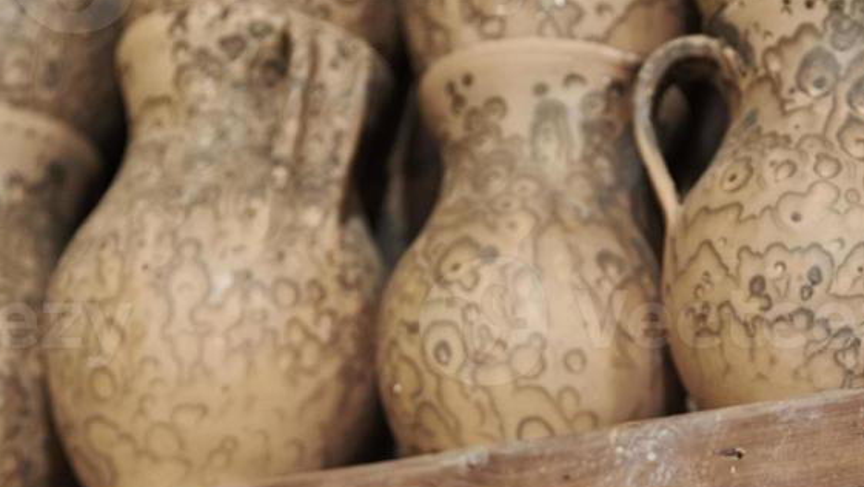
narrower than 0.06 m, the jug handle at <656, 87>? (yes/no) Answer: Yes.
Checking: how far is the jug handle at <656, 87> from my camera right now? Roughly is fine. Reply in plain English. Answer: 1.8 m from the camera.
